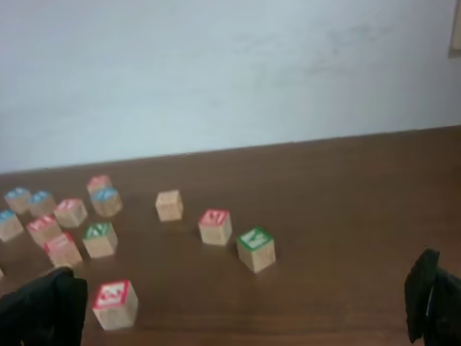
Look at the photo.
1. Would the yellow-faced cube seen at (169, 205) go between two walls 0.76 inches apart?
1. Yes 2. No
2.
